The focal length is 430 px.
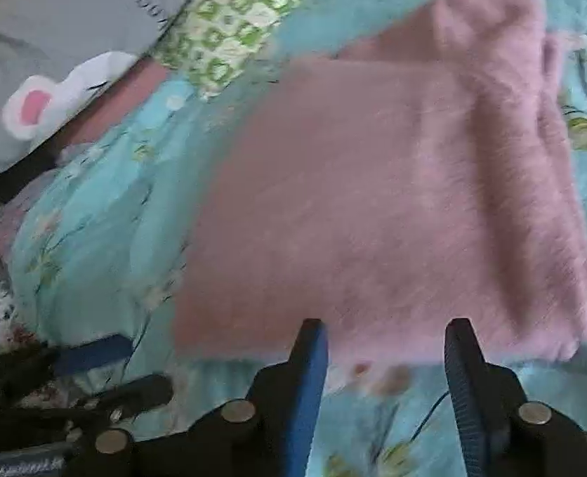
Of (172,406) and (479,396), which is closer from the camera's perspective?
(479,396)

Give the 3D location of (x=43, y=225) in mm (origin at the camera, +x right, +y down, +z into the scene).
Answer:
(-368, -15, 560)

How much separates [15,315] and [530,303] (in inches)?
25.40

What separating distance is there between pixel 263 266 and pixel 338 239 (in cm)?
4.7

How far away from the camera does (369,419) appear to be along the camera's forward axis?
0.631ft

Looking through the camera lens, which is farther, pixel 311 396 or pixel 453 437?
pixel 453 437

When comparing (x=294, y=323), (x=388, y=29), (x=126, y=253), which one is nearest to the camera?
(x=294, y=323)

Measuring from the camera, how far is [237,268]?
0.242 m

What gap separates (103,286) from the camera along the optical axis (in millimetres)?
417

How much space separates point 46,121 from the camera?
521 millimetres

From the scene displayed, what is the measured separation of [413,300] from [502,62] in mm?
141

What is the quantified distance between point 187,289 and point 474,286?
178mm

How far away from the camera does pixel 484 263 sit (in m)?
0.161

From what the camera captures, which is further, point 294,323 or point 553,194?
point 294,323

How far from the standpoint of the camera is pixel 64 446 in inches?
6.07

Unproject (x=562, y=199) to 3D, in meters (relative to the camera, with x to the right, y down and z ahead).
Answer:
(0.111, -0.016, 0.156)

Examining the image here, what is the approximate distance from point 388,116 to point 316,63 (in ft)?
0.455

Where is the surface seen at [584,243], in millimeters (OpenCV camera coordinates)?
(119, 3, 151)

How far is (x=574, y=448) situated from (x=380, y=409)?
0.142m

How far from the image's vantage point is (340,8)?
524 mm

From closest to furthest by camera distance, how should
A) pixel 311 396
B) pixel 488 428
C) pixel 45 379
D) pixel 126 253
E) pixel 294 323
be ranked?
1. pixel 488 428
2. pixel 311 396
3. pixel 294 323
4. pixel 45 379
5. pixel 126 253

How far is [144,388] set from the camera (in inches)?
8.01

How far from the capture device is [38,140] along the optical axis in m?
0.524
